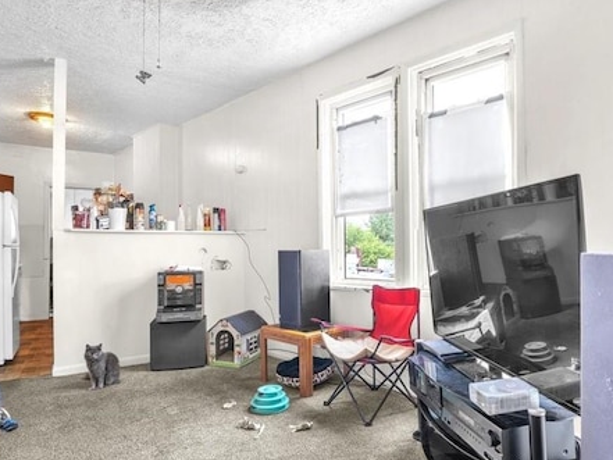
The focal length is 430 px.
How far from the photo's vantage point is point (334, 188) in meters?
3.87

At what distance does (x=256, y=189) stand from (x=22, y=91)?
8.64ft

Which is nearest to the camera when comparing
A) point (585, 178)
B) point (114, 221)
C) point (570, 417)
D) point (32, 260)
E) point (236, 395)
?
point (570, 417)

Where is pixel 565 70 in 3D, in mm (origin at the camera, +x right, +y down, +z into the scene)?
(1379, -852, 2206)

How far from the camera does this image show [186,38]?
3.58 m

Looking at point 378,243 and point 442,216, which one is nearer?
point 442,216

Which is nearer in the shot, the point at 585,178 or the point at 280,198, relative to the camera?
the point at 585,178

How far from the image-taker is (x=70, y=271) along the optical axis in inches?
160

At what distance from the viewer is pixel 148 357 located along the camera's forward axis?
4.38 meters

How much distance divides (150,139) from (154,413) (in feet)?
14.4

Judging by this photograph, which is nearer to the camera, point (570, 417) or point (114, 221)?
point (570, 417)

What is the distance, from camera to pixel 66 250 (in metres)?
4.05

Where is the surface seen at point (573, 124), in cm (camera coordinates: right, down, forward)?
(140, -56, 216)

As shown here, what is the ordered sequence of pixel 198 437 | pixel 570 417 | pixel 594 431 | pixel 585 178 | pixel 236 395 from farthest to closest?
pixel 236 395 → pixel 198 437 → pixel 585 178 → pixel 570 417 → pixel 594 431

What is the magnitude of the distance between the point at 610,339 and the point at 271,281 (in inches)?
156

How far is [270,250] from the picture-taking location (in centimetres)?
456

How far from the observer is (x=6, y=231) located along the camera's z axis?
4357 millimetres

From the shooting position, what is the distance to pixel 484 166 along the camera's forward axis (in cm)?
269

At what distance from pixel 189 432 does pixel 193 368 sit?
1442 mm

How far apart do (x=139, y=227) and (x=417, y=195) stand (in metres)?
2.77

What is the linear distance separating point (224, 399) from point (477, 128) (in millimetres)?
2536

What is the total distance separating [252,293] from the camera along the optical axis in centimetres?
480

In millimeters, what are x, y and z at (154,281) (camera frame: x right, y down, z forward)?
(-1469, 516, 4470)
